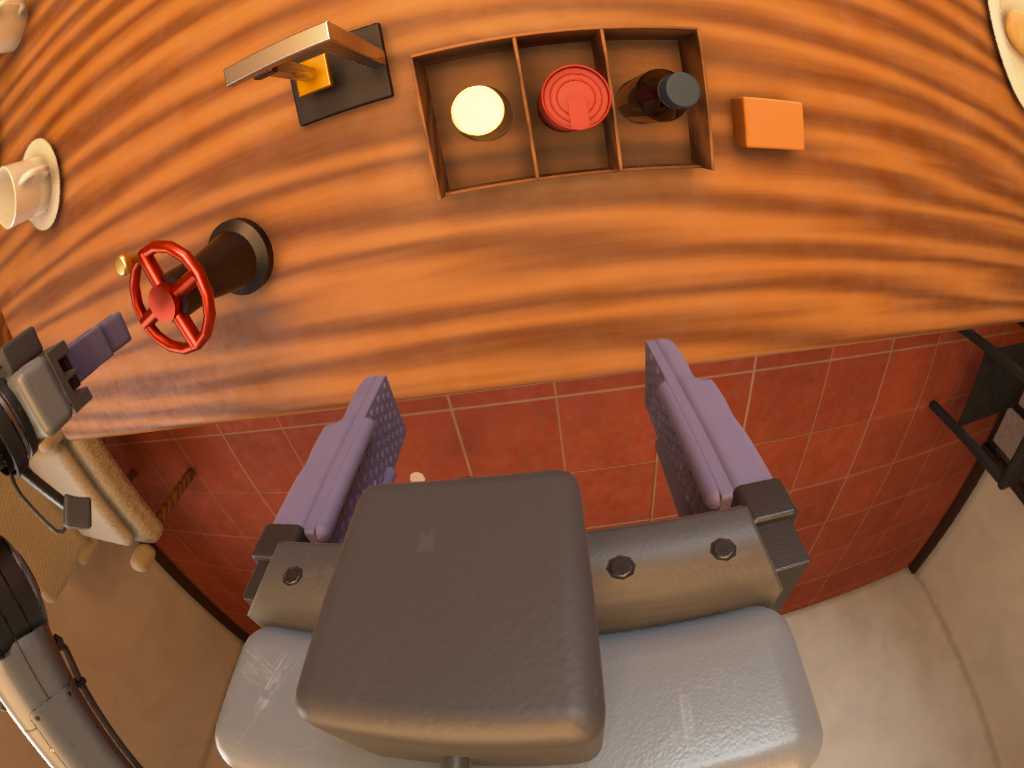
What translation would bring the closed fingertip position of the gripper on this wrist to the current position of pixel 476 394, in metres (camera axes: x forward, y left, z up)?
(1.270, 0.121, -0.033)

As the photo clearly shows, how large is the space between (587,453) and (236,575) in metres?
2.476

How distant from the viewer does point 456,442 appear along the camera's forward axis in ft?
5.063

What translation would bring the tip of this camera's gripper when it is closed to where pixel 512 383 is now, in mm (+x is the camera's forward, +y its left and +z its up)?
(334, 2, 3)

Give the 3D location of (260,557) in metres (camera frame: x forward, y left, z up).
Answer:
(0.085, 0.061, -0.042)

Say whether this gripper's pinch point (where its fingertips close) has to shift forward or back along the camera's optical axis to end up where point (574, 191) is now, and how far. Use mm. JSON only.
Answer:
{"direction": "forward", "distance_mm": 215}

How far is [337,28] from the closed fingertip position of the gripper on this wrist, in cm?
27.1

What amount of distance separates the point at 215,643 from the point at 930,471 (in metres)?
5.393

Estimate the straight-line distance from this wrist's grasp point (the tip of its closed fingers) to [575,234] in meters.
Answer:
0.286

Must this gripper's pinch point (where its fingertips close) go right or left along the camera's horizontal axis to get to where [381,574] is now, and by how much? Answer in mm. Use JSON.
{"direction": "left", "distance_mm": 17}

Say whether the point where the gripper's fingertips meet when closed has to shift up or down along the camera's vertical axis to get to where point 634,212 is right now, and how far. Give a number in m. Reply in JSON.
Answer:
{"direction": "up", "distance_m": 0.168}

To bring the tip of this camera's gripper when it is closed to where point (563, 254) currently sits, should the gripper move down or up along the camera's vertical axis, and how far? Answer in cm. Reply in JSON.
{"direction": "up", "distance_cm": 13.0}

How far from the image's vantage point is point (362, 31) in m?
0.280

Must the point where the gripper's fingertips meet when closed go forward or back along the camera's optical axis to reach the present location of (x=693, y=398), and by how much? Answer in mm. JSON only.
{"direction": "back", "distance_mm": 46}

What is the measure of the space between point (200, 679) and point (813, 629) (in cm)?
480.5

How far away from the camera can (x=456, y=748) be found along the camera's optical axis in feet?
0.096

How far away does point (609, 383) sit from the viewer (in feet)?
4.573

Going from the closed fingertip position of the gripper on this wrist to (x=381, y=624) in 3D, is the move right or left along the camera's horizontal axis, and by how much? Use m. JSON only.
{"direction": "left", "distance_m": 0.016}

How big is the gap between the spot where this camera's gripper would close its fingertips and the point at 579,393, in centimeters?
127.9

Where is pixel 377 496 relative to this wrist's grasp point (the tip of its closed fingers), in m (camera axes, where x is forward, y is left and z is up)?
(-0.103, 0.021, -0.014)
